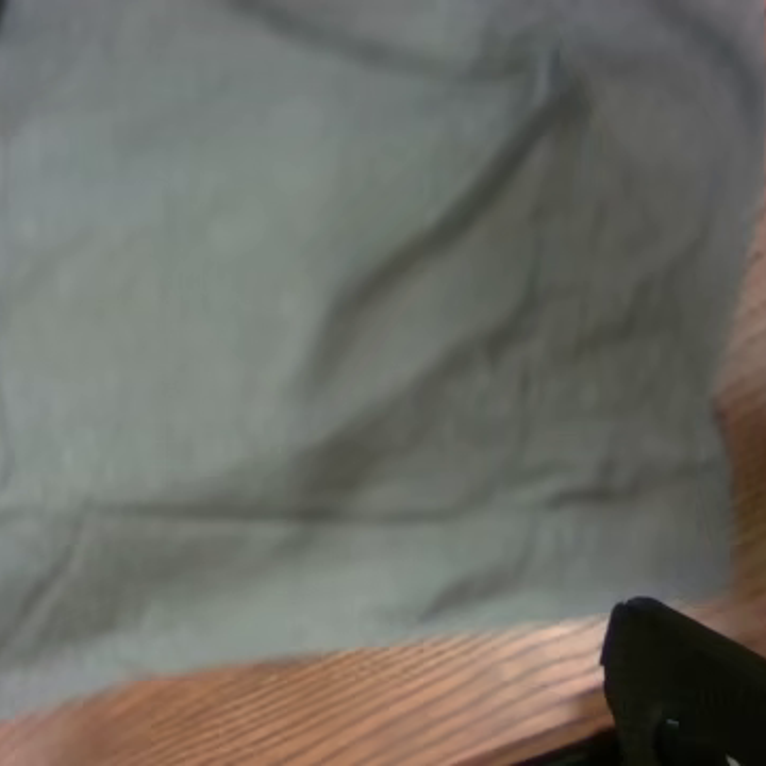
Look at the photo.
Prompt: Tell me the along-axis distance from the gripper's tips to the grey cloth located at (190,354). Use a full sentence.
Response: Counting only the direction the gripper points, the grey cloth is ahead of the jaw tips by 15.9 centimeters.

Prompt: How far left or right of the fingertips is the grey cloth? Use a full sentence.
Response: I need to move sideways to line up with the grey cloth, and the move is 3.4 centimeters to the left.

